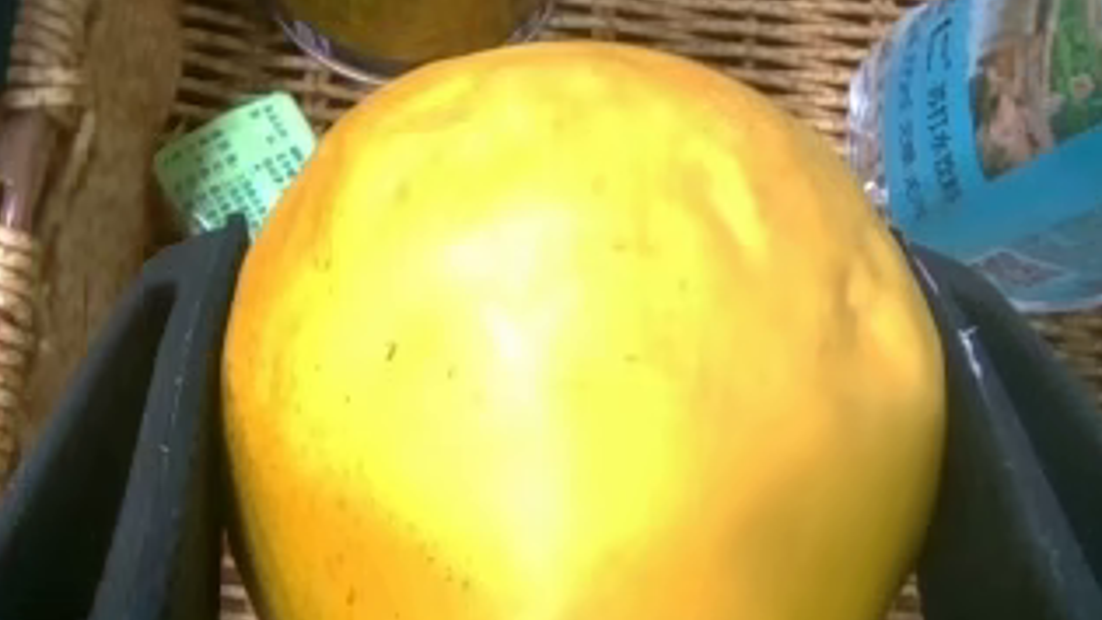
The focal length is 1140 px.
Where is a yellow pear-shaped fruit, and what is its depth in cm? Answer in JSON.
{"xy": [585, 380], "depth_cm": 8.5}
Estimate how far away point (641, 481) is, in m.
0.083
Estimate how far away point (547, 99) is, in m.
0.098
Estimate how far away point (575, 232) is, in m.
0.089
